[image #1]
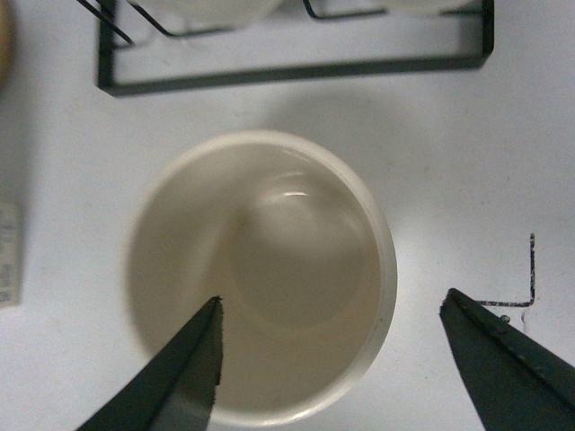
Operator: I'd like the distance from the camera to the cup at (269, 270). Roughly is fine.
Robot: 200 mm
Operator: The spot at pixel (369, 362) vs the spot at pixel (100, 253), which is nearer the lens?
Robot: the spot at pixel (369, 362)
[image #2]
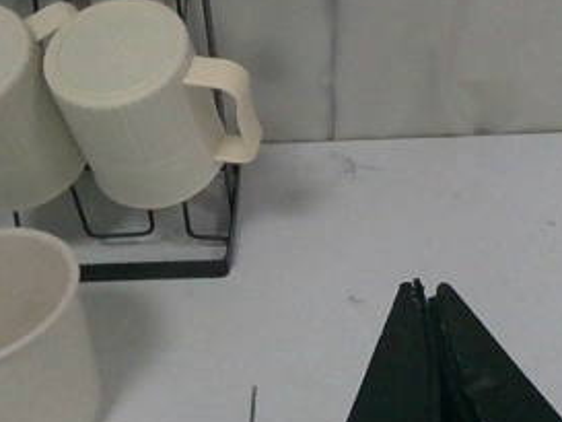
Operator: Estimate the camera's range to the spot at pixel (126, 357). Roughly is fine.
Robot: 467 mm
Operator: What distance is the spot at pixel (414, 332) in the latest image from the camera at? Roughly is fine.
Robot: 88 mm
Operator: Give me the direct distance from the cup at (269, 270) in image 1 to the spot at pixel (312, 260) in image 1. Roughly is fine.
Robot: 25 mm
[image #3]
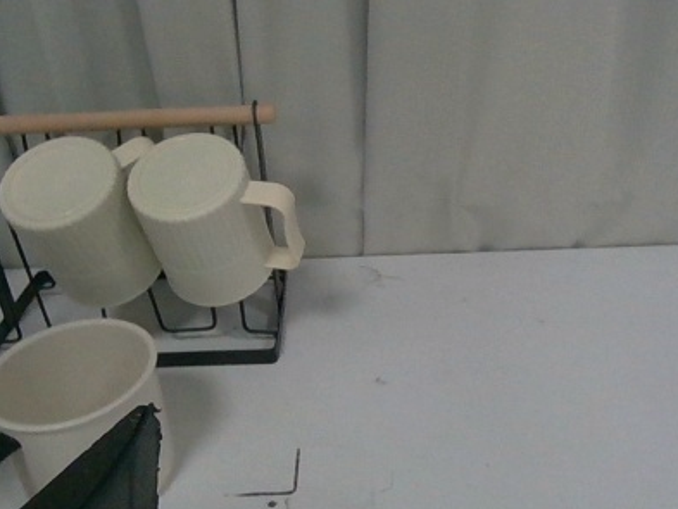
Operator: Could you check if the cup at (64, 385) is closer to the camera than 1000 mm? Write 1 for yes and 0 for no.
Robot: 1
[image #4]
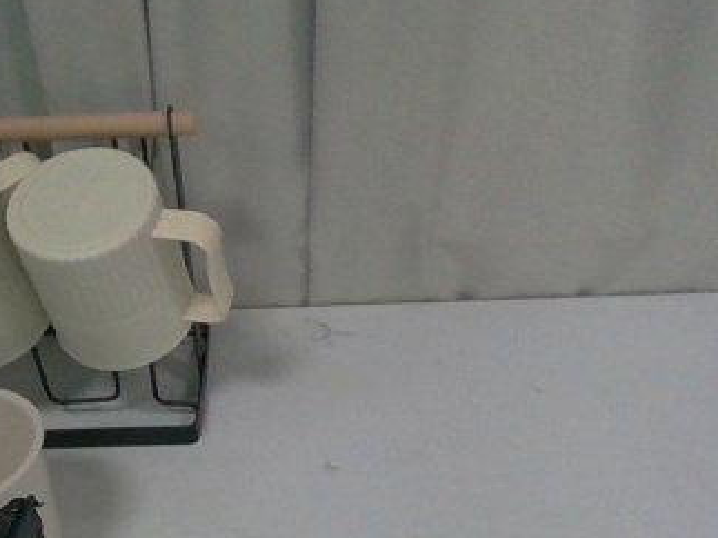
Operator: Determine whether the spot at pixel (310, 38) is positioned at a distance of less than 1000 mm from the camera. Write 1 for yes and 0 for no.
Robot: 1
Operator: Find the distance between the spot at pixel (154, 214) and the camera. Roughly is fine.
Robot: 424 mm
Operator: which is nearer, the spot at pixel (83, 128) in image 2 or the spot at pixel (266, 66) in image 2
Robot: the spot at pixel (83, 128) in image 2
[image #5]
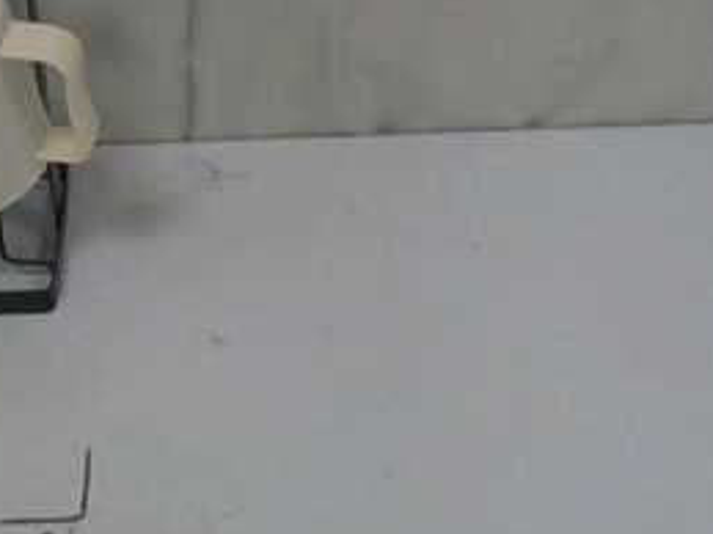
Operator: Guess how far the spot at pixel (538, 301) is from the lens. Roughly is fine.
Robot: 543 mm
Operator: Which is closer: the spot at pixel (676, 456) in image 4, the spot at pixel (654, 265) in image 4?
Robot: the spot at pixel (676, 456) in image 4
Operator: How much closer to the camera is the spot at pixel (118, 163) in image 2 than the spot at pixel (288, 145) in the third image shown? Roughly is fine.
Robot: 123 mm
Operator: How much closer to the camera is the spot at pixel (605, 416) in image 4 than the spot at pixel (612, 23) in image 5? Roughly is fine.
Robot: 82 mm
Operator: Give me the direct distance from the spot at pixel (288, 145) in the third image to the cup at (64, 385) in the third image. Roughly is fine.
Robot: 256 mm
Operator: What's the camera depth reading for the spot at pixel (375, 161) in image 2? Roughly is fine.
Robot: 606 mm
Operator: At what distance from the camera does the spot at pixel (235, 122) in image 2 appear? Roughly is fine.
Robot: 550 mm
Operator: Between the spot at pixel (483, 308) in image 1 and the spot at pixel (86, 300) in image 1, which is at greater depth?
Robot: the spot at pixel (86, 300) in image 1
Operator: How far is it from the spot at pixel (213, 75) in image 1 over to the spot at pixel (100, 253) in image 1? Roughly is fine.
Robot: 134 mm
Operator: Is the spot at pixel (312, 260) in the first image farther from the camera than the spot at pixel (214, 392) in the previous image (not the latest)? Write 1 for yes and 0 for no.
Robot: 0
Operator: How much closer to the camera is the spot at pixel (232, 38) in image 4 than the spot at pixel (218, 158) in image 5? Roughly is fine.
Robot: 104 mm
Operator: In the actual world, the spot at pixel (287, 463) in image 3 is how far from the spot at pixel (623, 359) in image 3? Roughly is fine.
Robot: 261 mm
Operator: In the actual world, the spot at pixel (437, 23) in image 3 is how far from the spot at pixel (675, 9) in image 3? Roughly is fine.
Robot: 180 mm
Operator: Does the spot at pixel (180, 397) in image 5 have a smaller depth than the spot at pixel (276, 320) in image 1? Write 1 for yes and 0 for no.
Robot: 0
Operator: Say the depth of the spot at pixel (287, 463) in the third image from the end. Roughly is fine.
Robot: 434 mm
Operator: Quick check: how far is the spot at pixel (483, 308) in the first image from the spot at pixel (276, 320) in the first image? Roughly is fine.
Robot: 126 mm
